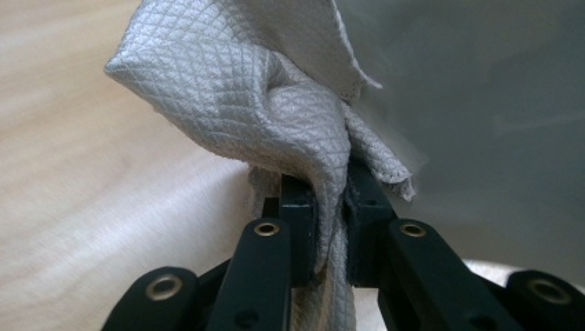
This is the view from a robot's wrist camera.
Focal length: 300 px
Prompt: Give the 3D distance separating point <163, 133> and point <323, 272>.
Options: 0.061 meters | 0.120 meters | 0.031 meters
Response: 0.120 meters

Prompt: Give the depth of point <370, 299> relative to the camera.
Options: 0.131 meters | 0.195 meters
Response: 0.131 meters

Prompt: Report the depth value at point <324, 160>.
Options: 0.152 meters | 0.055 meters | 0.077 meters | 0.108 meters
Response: 0.077 meters

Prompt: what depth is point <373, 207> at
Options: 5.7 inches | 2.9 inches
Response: 2.9 inches

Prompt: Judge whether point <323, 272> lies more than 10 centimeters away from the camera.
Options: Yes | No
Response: No

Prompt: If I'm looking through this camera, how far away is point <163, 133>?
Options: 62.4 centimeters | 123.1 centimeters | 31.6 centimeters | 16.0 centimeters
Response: 16.0 centimeters

